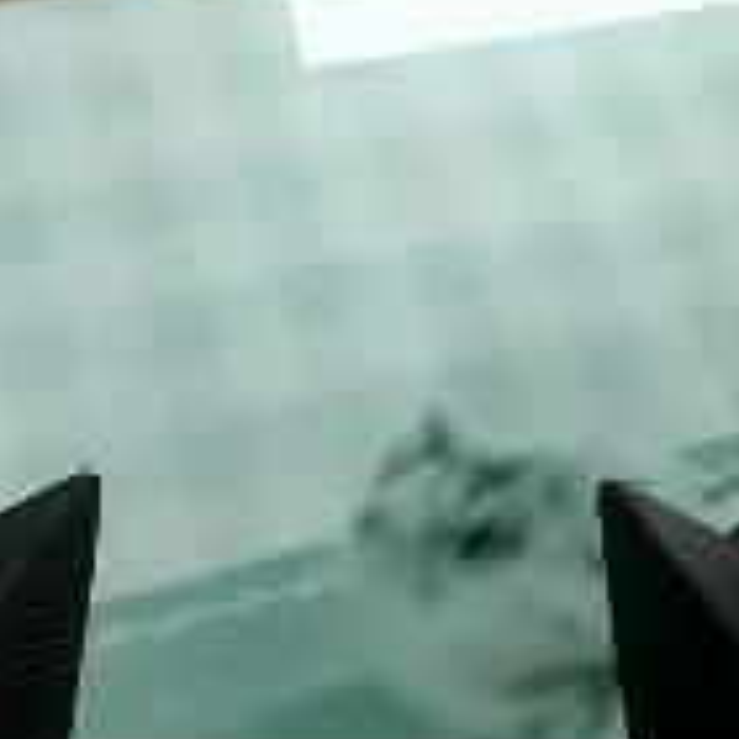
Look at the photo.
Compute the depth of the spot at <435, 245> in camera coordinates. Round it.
73 cm.

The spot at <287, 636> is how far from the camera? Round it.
63 cm.

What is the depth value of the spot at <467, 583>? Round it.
66 cm.

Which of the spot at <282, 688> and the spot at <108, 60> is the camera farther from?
The spot at <108, 60>.

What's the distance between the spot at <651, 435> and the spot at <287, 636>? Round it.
23 cm.

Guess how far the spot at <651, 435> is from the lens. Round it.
70 cm.

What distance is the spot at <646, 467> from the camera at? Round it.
70 cm.

